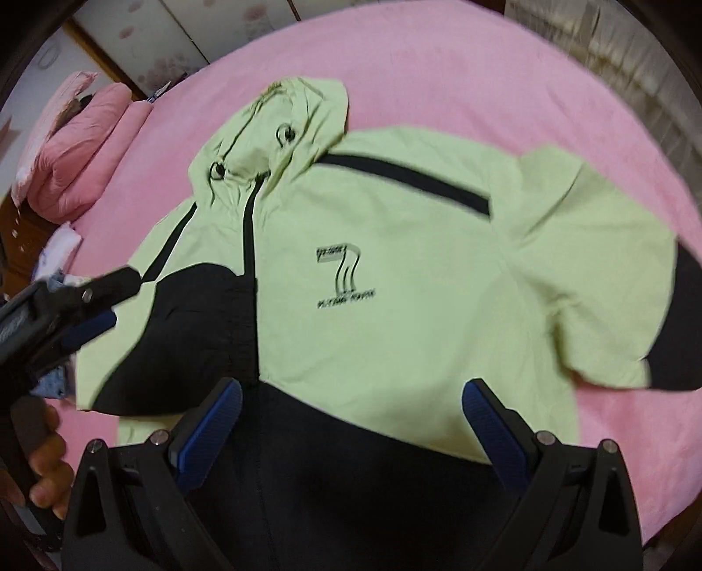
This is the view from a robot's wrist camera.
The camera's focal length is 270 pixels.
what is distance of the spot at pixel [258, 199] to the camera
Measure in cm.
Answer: Approximately 29.6cm.
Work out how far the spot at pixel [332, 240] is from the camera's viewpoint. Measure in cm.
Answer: 25.4cm.
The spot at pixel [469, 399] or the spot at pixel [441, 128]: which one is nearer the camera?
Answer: The spot at pixel [469, 399] is closer.
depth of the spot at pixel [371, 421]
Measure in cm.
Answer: 19.7cm from the camera.
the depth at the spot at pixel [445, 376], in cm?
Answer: Its depth is about 19.2cm.
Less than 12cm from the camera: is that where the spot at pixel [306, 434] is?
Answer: no
